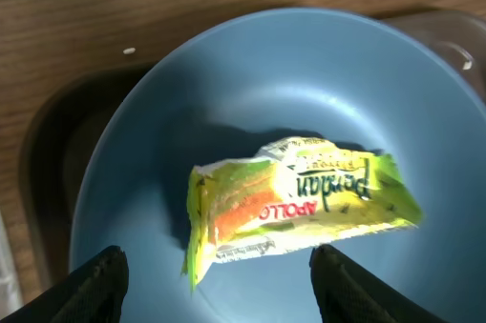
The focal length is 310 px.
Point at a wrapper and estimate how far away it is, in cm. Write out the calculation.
Location: (296, 198)
Opposite edges: (273, 143), (303, 247)
Size in the image = sqrt((303 - 273)^2 + (247 - 143)^2) = 108 px
Physical size ≈ 5.5 cm
Distance = focal length * physical size / size in the image = 310 * 5.5 / 108 = 15.8 cm
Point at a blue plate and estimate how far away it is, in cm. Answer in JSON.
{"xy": [305, 71], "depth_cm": 16.1}
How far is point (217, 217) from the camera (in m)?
0.143
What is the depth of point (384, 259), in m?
0.175
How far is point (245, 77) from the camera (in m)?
0.158
